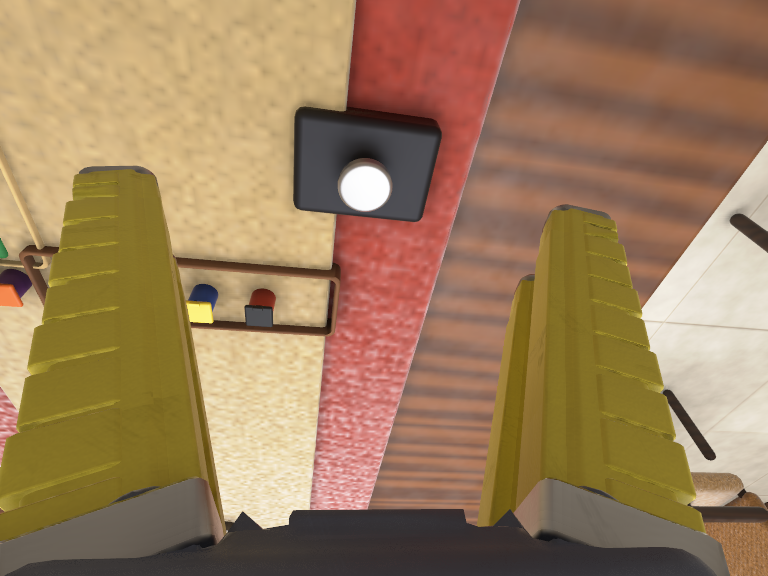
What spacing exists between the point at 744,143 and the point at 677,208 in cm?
7.9

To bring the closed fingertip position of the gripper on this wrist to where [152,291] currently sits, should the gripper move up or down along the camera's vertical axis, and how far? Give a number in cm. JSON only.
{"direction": "down", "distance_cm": 1.7}

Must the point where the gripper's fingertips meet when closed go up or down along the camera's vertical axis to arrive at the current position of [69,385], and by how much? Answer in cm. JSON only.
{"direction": "down", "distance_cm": 3.1}

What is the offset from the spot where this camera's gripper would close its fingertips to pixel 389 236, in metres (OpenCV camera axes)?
(0.014, -0.036, 0.279)

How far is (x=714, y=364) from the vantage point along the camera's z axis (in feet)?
6.39

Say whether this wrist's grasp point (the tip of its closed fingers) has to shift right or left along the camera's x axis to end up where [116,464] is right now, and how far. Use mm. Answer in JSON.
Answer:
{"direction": "left", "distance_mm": 28}

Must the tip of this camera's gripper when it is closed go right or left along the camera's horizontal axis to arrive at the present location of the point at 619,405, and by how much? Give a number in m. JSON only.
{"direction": "right", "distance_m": 0.051}

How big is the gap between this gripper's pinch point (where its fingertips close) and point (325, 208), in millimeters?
237

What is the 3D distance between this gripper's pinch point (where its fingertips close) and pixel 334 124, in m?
0.21

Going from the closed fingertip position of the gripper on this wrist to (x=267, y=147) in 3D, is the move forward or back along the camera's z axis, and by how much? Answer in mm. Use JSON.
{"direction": "forward", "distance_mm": 199}

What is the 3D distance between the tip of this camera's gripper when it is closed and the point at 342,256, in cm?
29.5

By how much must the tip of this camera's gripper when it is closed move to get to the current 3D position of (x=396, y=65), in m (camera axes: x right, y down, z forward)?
(0.018, -0.156, 0.177)

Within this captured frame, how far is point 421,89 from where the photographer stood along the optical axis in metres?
0.34

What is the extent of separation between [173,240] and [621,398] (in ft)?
1.34

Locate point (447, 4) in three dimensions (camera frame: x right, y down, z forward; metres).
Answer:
(0.046, -0.204, 0.299)

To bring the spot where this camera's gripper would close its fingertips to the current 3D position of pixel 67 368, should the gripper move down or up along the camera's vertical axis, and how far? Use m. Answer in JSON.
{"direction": "down", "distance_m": 0.029}

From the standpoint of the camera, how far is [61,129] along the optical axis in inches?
12.86

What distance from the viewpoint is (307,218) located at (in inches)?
15.37

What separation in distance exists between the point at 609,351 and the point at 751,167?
1675mm

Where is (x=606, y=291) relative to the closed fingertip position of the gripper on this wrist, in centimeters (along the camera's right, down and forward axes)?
(6.3, 1.7, -4.4)
